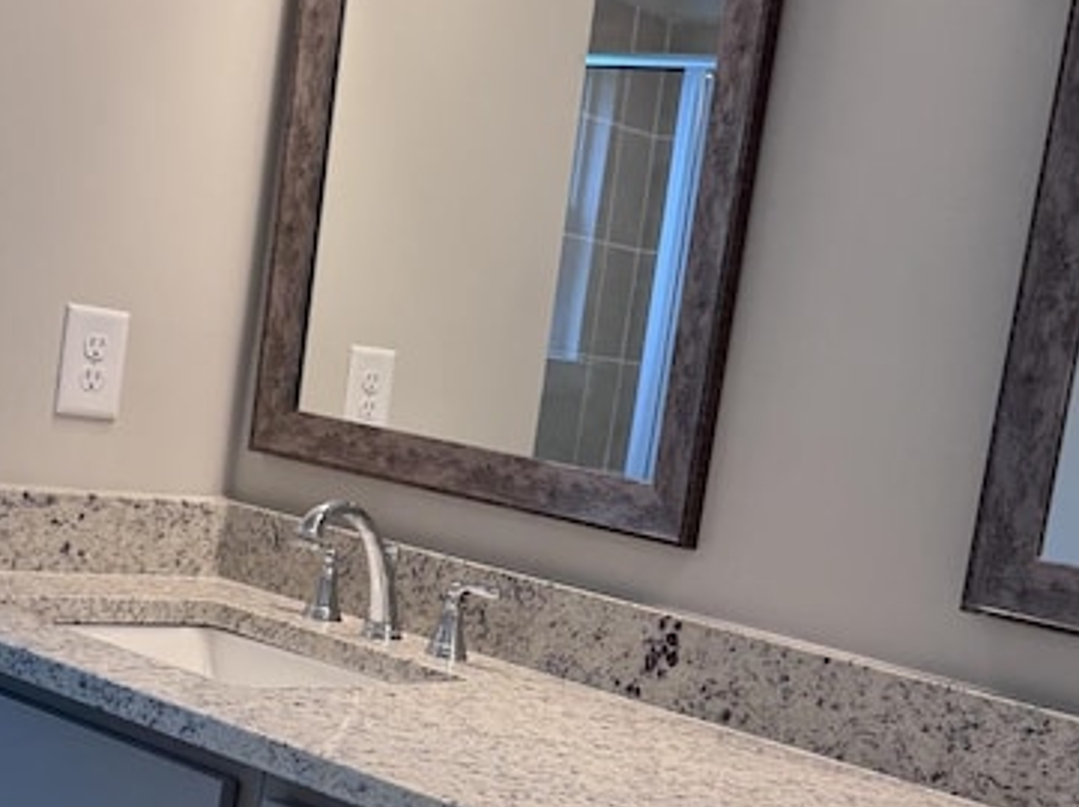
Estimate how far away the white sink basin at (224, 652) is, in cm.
197.2
